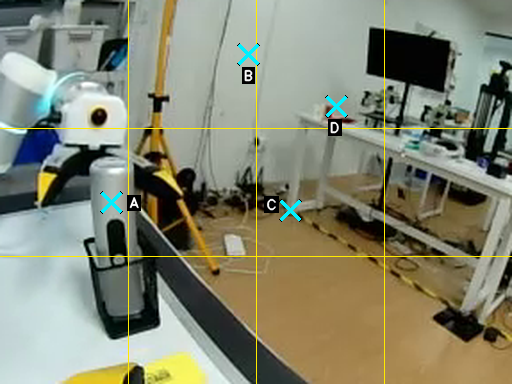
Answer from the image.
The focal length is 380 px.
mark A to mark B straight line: 266 centimeters.
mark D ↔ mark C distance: 129 centimeters.
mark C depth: 281 centimeters.
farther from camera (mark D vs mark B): Mark D.
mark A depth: 37 centimeters.
